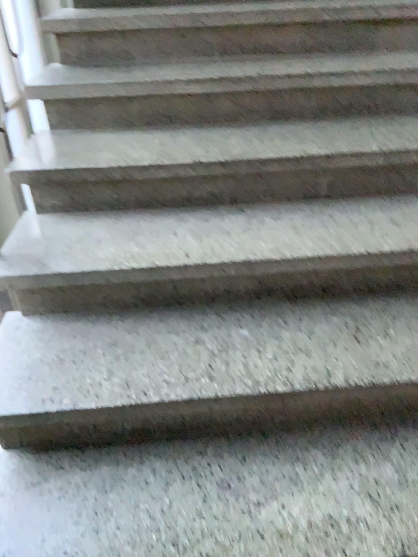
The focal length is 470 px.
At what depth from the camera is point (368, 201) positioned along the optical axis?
1.50 metres

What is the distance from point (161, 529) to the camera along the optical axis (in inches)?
38.5

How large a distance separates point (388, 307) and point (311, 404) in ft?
1.29

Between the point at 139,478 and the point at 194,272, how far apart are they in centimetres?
52

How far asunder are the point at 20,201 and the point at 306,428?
159 cm

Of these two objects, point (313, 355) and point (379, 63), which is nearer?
point (313, 355)

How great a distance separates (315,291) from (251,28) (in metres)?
1.08

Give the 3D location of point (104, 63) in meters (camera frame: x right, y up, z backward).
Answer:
(-0.41, 0.84, -1.84)

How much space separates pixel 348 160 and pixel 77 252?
2.78ft

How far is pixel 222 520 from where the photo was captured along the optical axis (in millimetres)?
987

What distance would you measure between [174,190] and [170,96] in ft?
1.24

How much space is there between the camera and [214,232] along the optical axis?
1.36 m

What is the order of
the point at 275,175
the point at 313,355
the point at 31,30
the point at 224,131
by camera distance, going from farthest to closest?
the point at 31,30
the point at 224,131
the point at 275,175
the point at 313,355

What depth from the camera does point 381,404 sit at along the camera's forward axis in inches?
45.6

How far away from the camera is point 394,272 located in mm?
1312

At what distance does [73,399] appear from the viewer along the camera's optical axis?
1.07m

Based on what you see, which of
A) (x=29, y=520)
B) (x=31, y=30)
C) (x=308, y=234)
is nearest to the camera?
(x=29, y=520)

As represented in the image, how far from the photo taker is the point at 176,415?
1086 mm

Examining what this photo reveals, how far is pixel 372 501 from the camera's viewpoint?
1.02 metres

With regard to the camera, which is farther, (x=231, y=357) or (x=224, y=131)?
(x=224, y=131)

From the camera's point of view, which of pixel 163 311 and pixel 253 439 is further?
pixel 163 311

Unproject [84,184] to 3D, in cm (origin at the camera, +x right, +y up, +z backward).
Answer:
(-38, 29, -144)

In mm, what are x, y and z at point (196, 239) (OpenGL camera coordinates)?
(-35, 111, -1335)
